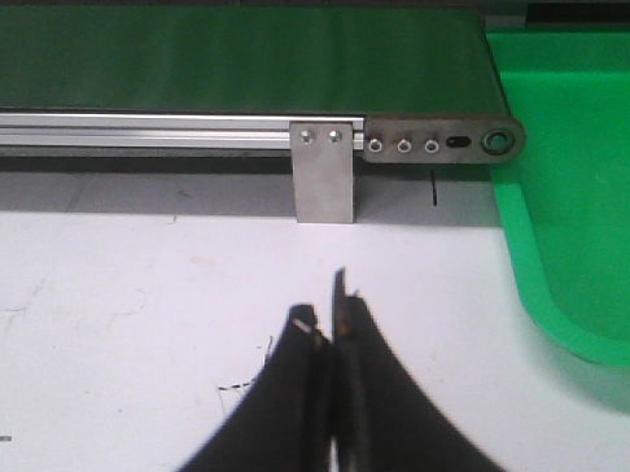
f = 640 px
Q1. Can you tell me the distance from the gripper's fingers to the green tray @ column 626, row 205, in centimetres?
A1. 30.8 centimetres from the fingertips.

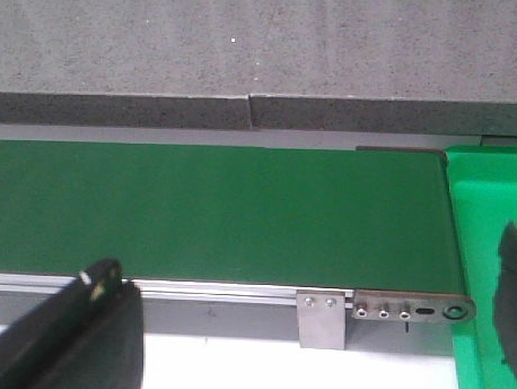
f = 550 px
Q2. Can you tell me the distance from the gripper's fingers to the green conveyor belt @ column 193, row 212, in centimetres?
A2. 33.8 centimetres from the fingertips.

